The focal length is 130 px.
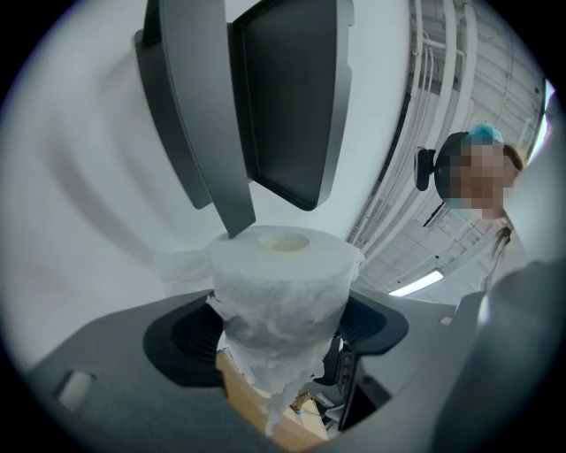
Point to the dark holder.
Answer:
[287,96]

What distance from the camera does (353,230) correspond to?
2.146 meters

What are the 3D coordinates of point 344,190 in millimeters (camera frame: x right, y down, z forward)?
(293, -169, 588)

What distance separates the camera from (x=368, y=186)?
106.9 centimetres

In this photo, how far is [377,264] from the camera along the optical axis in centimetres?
255.2

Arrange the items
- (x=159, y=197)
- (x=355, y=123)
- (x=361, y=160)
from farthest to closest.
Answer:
(x=361, y=160), (x=355, y=123), (x=159, y=197)

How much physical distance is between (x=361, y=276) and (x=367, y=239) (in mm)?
1757

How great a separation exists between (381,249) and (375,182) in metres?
1.087

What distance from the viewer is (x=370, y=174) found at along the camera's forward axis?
2.880ft

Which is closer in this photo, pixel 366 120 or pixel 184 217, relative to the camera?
pixel 184 217

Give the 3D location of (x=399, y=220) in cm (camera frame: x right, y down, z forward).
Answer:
(151.2, -7.3, 140.7)

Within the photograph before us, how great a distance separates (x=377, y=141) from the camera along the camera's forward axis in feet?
1.886

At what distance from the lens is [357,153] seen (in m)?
0.456

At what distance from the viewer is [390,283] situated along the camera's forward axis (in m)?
2.492

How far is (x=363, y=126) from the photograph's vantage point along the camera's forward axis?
36.1cm

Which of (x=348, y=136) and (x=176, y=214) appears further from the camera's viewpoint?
(x=348, y=136)

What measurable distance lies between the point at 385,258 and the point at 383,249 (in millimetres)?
245

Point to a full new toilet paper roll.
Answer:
[284, 274]

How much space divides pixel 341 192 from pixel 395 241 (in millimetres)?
2227
